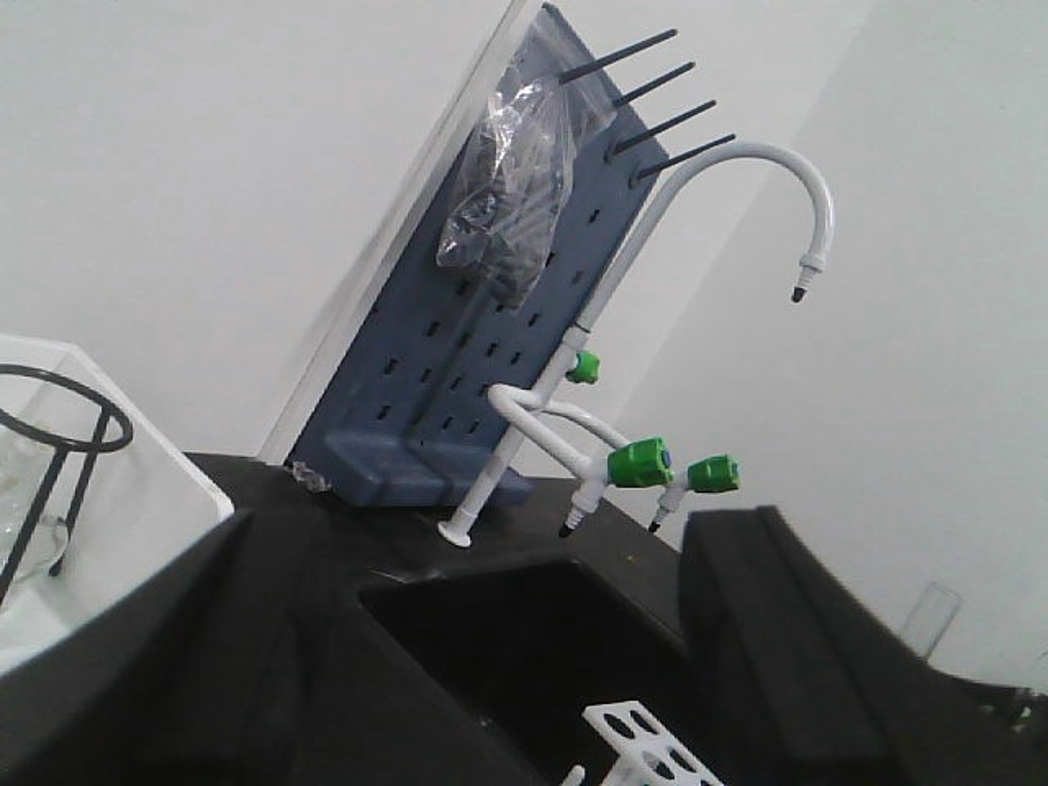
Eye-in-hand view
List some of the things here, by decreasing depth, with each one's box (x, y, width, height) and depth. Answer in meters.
- blue drying rack: [290, 105, 378, 401], 0.937 m
- black sink: [362, 562, 344, 222], 0.901 m
- white lab faucet: [439, 141, 396, 406], 0.838 m
- clear plastic bag: [437, 13, 177, 295], 0.777 m
- white plastic bin: [0, 334, 233, 342], 0.467 m

